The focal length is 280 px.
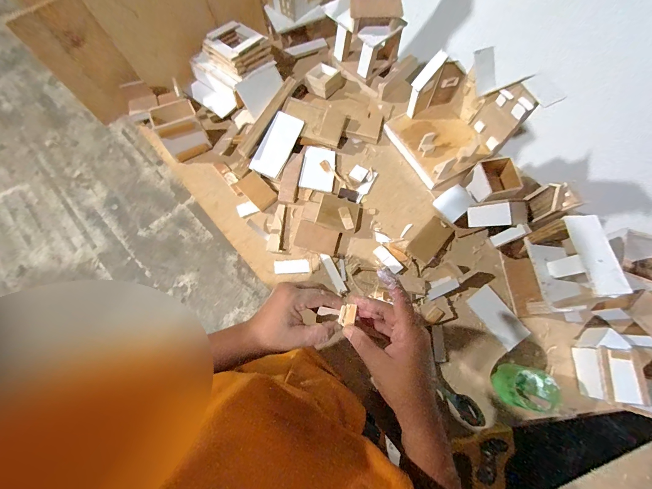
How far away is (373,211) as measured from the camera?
0.546 meters

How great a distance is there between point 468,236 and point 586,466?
37.5 cm

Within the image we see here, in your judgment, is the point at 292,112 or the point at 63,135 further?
the point at 63,135

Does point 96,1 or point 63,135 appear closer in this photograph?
point 96,1

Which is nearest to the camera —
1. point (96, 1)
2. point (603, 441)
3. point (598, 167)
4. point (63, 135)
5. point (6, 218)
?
point (603, 441)

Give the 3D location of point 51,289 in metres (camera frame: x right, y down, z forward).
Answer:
(-1.366, 0.226, 1.397)

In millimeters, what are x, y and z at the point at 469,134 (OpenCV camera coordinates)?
(291, -225, 569)

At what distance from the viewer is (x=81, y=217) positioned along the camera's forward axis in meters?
1.502

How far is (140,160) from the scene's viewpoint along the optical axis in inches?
62.55

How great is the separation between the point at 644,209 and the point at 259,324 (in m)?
1.050

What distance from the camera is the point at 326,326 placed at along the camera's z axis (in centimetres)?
33.9

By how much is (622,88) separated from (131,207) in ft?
6.460

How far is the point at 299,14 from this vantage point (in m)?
0.600

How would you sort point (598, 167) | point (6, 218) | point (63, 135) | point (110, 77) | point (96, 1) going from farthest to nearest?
1. point (63, 135)
2. point (6, 218)
3. point (598, 167)
4. point (110, 77)
5. point (96, 1)

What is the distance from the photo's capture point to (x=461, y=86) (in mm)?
543

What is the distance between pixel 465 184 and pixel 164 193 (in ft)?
5.023

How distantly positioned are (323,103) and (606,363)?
65.4cm

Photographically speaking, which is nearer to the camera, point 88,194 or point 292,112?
point 292,112

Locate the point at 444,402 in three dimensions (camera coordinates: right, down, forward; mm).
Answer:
(185, 247, 438)

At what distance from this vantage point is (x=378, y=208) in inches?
21.70

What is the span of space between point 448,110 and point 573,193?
0.279m

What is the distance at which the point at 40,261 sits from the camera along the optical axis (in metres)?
1.472

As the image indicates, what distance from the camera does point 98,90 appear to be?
0.582 m
